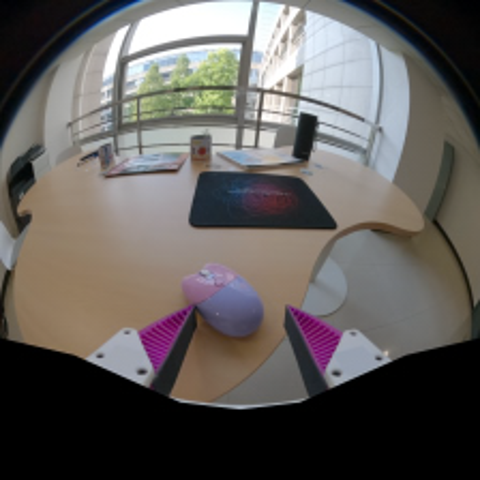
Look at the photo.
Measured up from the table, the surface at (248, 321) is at 2.9 cm.
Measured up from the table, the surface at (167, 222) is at 0.0 cm.
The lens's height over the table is 19.8 cm.
